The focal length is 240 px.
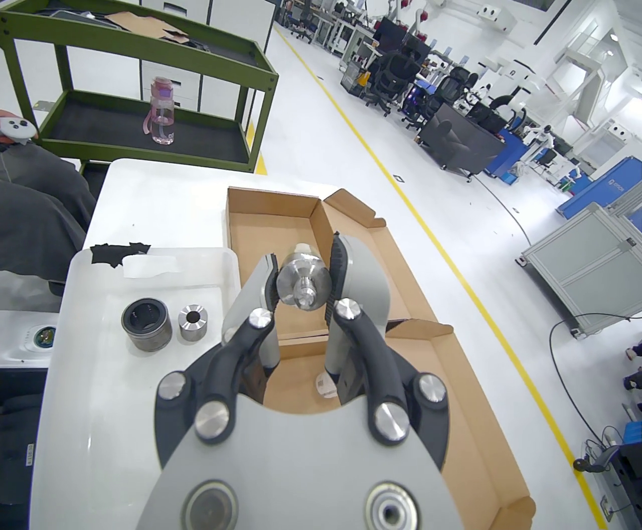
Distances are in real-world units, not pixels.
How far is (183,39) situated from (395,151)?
2802mm

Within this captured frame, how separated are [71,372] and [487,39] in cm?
788.5

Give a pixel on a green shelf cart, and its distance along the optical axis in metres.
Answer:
[146, 75], 1.453 metres

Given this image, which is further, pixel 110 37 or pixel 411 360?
pixel 110 37

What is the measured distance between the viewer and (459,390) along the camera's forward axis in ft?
1.56

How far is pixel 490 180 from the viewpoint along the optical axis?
4.24 metres

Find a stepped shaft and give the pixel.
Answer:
(301,286)

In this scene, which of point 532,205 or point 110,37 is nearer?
point 110,37

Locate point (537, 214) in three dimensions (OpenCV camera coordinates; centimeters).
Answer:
(426.9, -75.7, 425.5)

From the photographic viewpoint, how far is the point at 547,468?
109.9 cm

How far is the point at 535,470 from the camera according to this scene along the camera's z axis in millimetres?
1063

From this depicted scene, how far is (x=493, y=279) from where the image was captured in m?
2.04

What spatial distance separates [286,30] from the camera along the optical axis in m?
5.05

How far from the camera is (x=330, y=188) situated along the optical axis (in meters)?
0.74

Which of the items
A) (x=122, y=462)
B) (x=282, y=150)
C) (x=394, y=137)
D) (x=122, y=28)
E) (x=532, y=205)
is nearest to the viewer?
(x=122, y=462)

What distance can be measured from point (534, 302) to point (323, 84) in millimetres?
3901

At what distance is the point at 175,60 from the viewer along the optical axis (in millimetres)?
605

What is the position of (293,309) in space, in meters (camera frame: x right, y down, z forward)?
(-0.038, 0.105, 0.454)

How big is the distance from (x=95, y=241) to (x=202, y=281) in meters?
0.20
